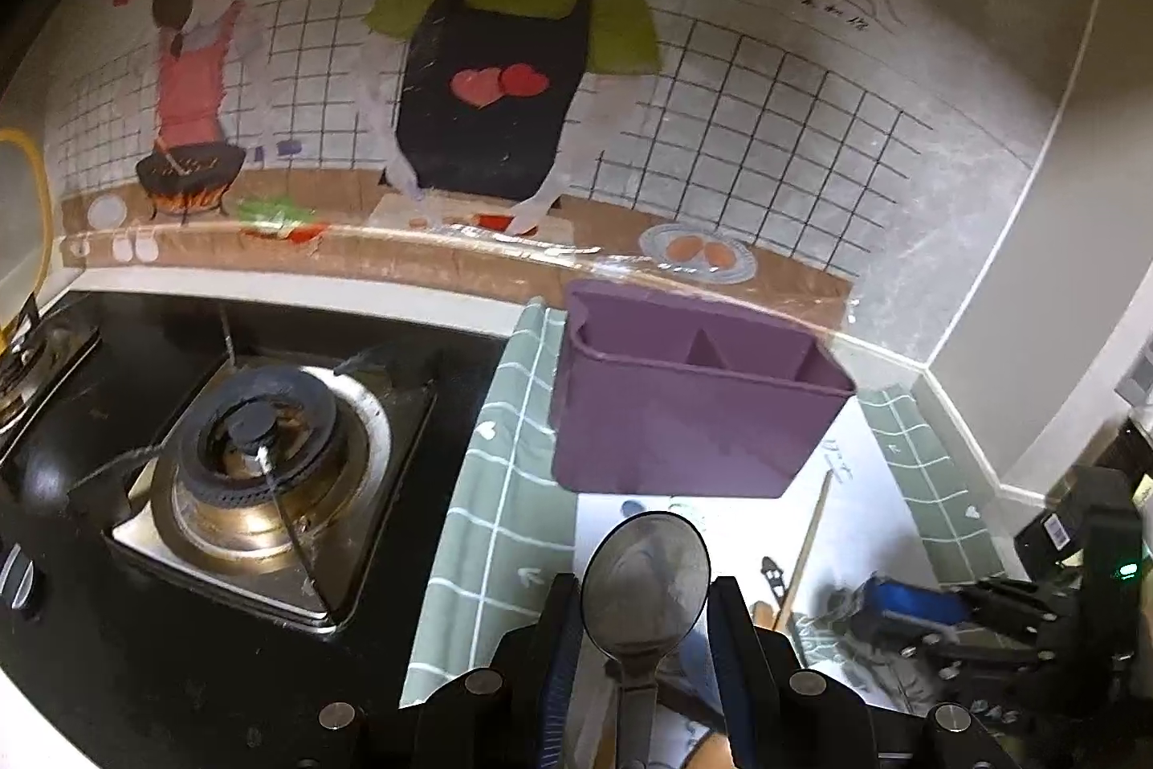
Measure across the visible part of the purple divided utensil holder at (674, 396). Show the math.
Real span ≈ 13.6 cm
Opposite edges: (688, 495), (716, 302)
Apparent span = √((716 - 688)² + (495 - 302)²) = 195 px
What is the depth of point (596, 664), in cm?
24.2
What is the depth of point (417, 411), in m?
0.311
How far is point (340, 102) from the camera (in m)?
0.307
